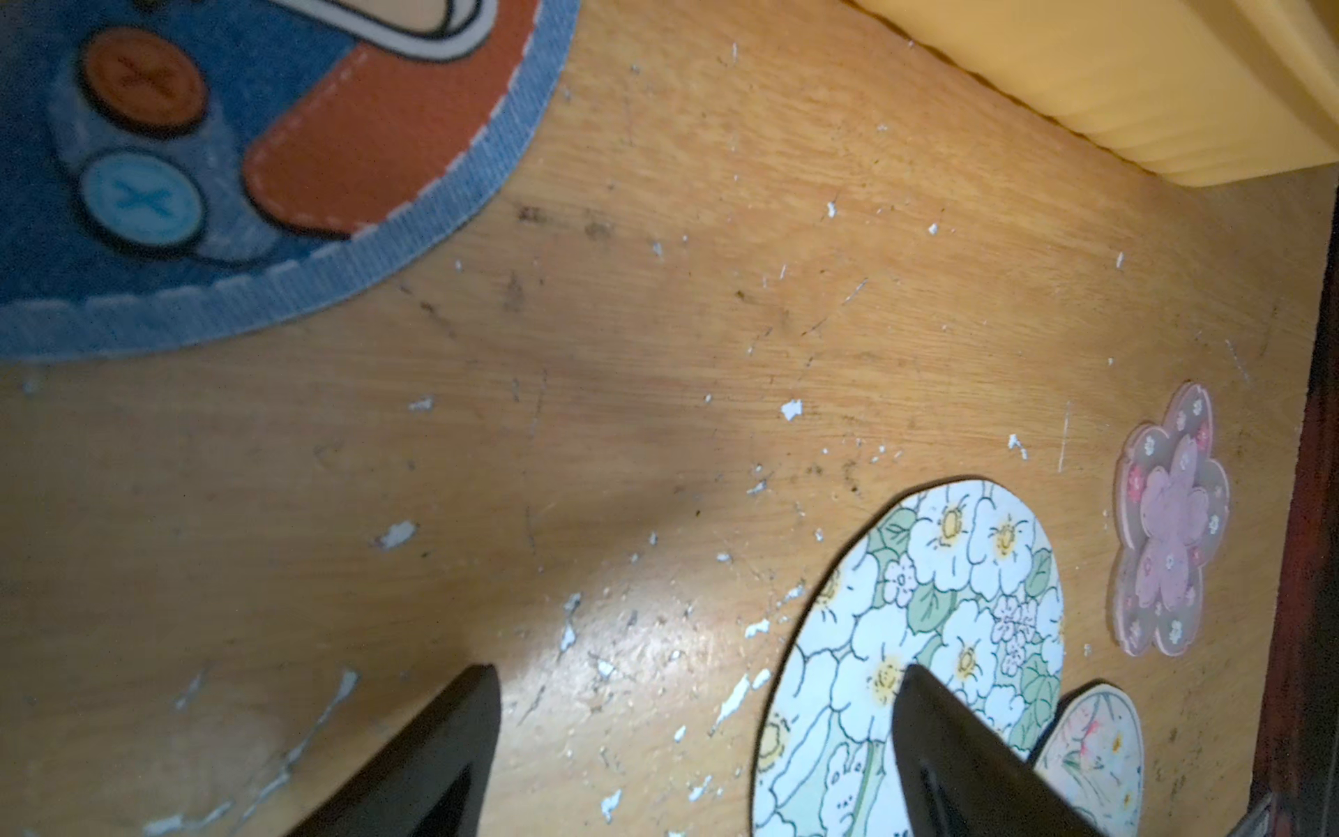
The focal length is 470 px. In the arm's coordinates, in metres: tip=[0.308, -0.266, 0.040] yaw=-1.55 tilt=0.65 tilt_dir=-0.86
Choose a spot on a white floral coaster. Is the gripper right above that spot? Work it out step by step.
White floral coaster: at (943, 616)
Where the gripper would land: (621, 623)
Offset right in the image ≈ 0.132 m
Offset up in the image ≈ -0.029 m
Image right, in the arm's axes = (cos(yaw), sin(yaw)) = (cos(-1.55), sin(-1.55)) = (0.021, -1.000)
Image up, in the arm's axes = (-sin(yaw), cos(yaw)) = (1.000, 0.021)
Move = offset right · image right + offset up · image up = 0.132 · (0.021, -1.000) + (-0.029) · (1.000, 0.021) = (-0.026, -0.133) m
Goal = tip + move = (0.308, -0.266) + (-0.026, -0.133) = (0.282, -0.399) m
Length of the move = √((-0.026)² + (-0.133)²) = 0.136 m
Lined up (within 0.02 m)? 0.136 ≥ 0.02, so no
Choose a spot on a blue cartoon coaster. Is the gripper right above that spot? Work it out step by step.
Blue cartoon coaster: at (217, 182)
Where the gripper would land: (621, 623)
Offset right in the image ≈ -0.070 m
Offset up in the image ≈ 0.087 m
Image right, in the arm's axes = (cos(yaw), sin(yaw)) = (cos(-1.55), sin(-1.55)) = (0.021, -1.000)
Image up, in the arm's axes = (-sin(yaw), cos(yaw)) = (1.000, 0.021)
Move = offset right · image right + offset up · image up = -0.070 · (0.021, -1.000) + 0.087 · (1.000, 0.021) = (0.086, 0.072) m
Goal = tip + move = (0.308, -0.266) + (0.086, 0.072) = (0.394, -0.194) m
Length of the move = √(0.086² + 0.072²) = 0.112 m
Lined up (within 0.02 m)? 0.112 ≥ 0.02, so no
